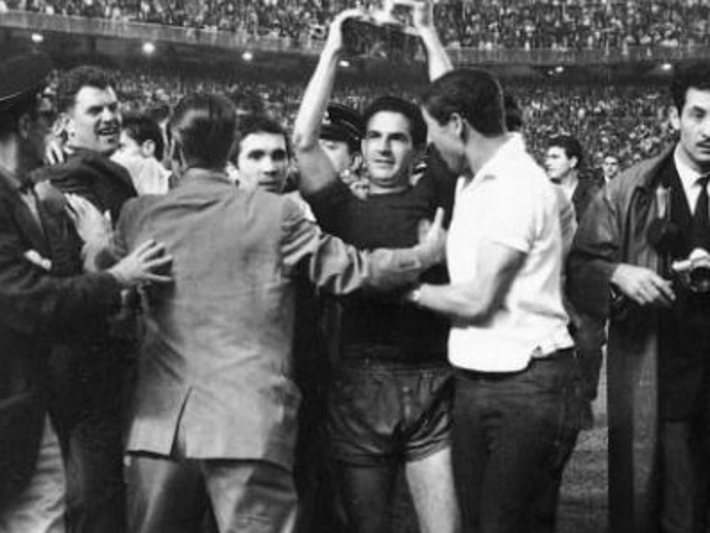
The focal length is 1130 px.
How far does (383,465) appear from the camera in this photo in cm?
389

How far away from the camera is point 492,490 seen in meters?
3.76

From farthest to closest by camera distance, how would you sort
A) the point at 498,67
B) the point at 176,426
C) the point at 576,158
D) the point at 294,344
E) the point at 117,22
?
the point at 498,67 > the point at 117,22 > the point at 576,158 > the point at 294,344 > the point at 176,426

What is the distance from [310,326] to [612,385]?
1167 millimetres

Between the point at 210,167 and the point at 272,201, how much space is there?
0.85ft

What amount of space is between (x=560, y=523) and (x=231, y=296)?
3.22 m

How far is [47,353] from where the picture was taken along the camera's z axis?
3523 millimetres

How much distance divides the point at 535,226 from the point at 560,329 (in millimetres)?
381

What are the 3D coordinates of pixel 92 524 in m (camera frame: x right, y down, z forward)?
(-0.99, 0.98, 4.26)

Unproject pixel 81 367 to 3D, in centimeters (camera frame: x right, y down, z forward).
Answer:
(-103, 38, 423)

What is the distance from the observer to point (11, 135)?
3.51 m

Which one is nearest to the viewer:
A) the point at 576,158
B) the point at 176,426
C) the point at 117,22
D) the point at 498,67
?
the point at 176,426

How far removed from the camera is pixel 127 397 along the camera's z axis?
14.5 ft

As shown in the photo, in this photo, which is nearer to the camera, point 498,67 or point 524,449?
point 524,449

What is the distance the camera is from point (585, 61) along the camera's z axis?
44542 mm

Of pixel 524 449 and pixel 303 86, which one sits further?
pixel 303 86

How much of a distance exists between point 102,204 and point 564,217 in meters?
2.03

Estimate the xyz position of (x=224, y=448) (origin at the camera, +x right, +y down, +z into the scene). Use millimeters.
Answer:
(-405, 562, 3492)

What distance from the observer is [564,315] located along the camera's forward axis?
3.86 m

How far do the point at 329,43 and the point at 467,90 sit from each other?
0.63 meters

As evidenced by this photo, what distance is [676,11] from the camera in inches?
1731

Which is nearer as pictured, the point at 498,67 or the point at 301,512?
the point at 301,512

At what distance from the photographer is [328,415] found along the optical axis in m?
4.09
